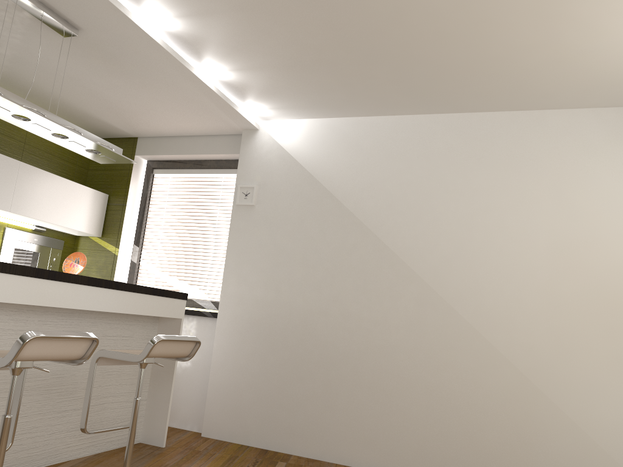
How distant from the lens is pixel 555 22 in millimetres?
2945

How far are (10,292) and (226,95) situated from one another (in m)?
2.35

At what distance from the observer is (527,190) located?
3947mm

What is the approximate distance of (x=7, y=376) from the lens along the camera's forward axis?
9.65ft

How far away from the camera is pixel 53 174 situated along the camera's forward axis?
4.75 m

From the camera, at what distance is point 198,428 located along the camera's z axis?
4.59m

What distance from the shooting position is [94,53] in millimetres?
3704

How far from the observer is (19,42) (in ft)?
12.0

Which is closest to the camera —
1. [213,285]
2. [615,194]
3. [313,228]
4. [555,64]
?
[555,64]

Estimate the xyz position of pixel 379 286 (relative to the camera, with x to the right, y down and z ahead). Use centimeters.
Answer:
(53, 41, 418)

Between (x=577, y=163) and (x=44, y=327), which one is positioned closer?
(x=44, y=327)

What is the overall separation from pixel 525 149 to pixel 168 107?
289 centimetres

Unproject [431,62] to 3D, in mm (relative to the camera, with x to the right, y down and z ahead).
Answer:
(779, -1112, 3517)

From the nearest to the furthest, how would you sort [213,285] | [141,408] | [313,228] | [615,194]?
[615,194], [141,408], [313,228], [213,285]

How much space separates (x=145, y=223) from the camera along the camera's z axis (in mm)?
5451

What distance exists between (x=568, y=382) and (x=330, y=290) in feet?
5.91

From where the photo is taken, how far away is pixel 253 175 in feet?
15.6

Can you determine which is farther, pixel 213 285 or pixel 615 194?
pixel 213 285

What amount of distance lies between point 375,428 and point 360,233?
1488 millimetres

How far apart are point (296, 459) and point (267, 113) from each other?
111 inches

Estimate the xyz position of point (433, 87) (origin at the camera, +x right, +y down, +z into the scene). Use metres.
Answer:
(0.87, -1.04, 3.86)

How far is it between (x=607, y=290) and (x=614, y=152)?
977 mm

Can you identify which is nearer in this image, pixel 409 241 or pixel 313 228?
pixel 409 241
